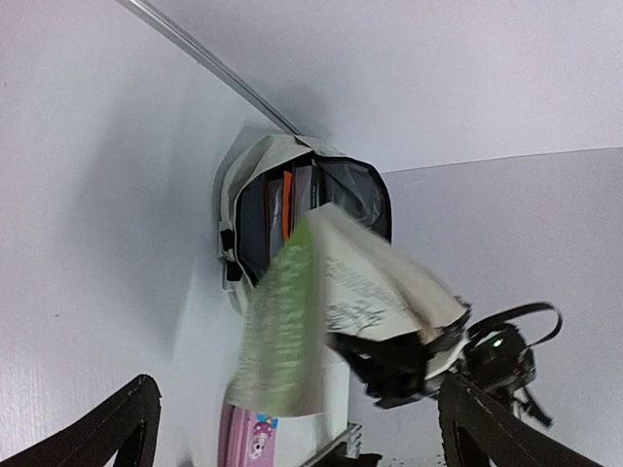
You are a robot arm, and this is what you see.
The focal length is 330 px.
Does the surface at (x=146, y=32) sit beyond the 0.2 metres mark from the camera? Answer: yes
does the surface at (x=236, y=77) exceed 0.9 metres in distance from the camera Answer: no
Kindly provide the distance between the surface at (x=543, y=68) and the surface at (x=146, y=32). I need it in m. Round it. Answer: approx. 0.65 metres
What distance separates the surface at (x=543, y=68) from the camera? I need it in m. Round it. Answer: approx. 0.44 metres
